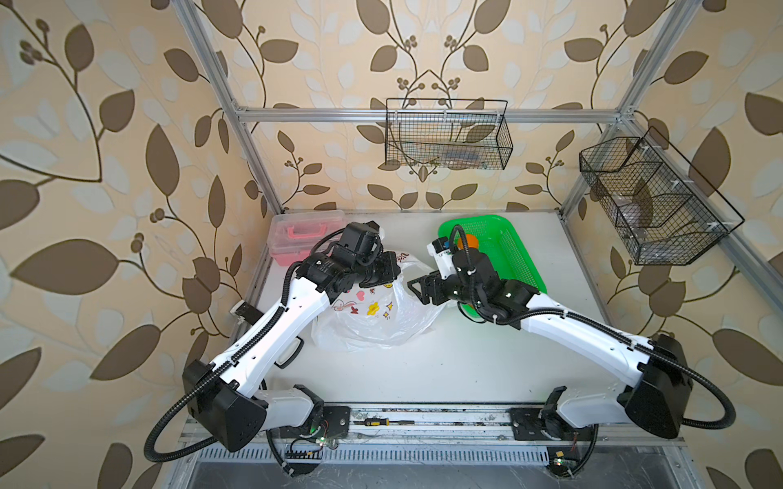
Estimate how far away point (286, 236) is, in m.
0.999
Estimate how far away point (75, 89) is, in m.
0.507
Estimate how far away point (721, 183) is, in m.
0.653
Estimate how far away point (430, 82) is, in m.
0.882
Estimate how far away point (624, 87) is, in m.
0.885
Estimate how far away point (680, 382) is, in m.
0.441
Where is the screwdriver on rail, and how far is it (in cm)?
(371, 422), 74.5 cm
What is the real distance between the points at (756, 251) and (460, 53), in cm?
78.8
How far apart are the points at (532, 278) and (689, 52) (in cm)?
68.6
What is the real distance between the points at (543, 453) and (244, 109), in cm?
124.8
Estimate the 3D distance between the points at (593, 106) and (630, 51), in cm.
15.2
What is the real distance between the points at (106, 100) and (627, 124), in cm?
127.1
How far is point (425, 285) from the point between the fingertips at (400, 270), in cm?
10.4
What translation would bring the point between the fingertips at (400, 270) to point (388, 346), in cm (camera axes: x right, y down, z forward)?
-3.0, 20.0, 2.7
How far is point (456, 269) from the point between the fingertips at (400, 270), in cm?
20.9
